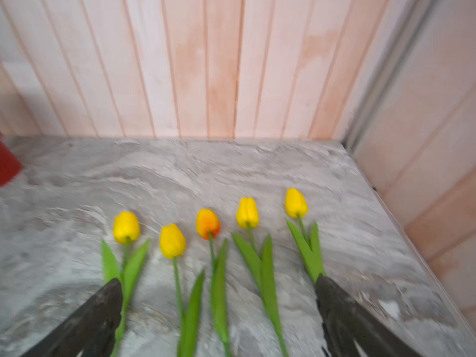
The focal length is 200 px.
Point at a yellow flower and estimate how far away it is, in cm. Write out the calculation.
Pixel: (127, 226)
Endpoints: (123, 212), (128, 242)
Size in pixels = √((128 − 123)² + (242 − 212)²) = 30 px
Physical size ≈ 4.3 cm
Distance from the camera = focal length × physical size ÷ size in pixels = 200 × 4.3 ÷ 30 = 28.7 cm
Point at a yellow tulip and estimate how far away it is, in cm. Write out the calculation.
Pixel: (295, 203)
Endpoints: (292, 188), (298, 216)
Size in pixels = √((298 − 292)² + (216 − 188)²) = 29 px
Physical size ≈ 4.4 cm
Distance from the camera = focal length × physical size ÷ size in pixels = 200 × 4.4 ÷ 29 = 30.3 cm
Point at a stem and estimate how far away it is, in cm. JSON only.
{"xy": [176, 275], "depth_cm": 25.3}
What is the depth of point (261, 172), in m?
0.402
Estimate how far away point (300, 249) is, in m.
0.269
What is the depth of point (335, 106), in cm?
43.2
